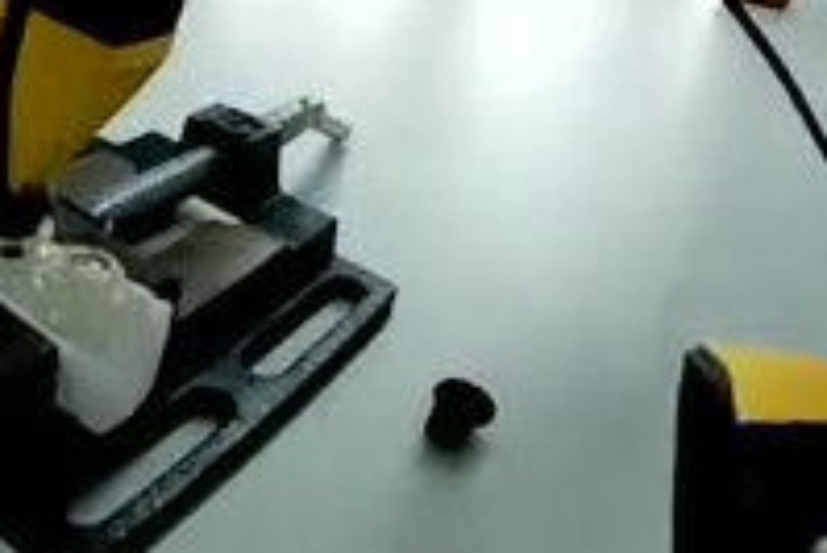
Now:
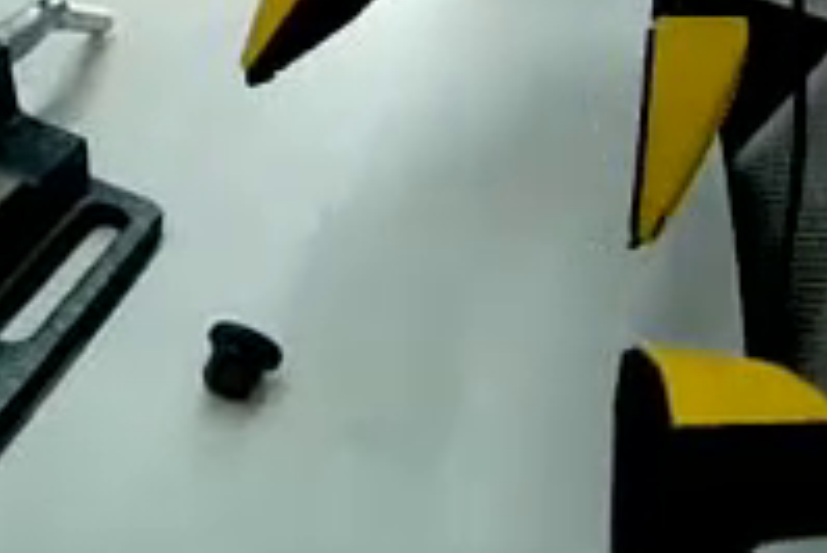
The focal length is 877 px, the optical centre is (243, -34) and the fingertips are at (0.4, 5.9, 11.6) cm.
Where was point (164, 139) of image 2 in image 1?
[392, 234]
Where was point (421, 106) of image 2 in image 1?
[622, 222]
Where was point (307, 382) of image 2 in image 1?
[512, 442]
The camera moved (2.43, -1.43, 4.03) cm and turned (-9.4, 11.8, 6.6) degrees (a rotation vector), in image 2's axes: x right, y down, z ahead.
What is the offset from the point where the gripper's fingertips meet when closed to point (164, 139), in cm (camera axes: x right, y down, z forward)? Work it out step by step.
Match in image 1: (392, 234)
Lens distortion: too large to triangulate
Depth ≈ 28.6 cm
Right of the camera = (x - centre x) * depth / focal length = (164 - 243) * 28.6 / 877 = -2.6 cm
Down from the camera = (y - centre y) * depth / focal length = (139 - (-34)) * 28.6 / 877 = 5.6 cm
From the fingertips = (right, down, depth) - fingertips = (-2.6, 5.6, 28.6) - (0.4, 5.9, 11.6) = (-3.0, -0.3, 17.0) cm
Would the fingertips close on that exact spot? no
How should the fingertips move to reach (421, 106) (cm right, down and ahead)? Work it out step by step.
Match in image 1: (622, 222)
Lens distortion: too large to triangulate
Depth ≈ 32.6 cm
Right of the camera ≈ 6.8 cm
Down from the camera ≈ 5.3 cm
From the fingertips = (right, down, depth) - fingertips = (6.8, 5.3, 32.6) - (0.4, 5.9, 11.6) = (6.4, -0.6, 21.0) cm
Would the fingertips close on that exact spot? no
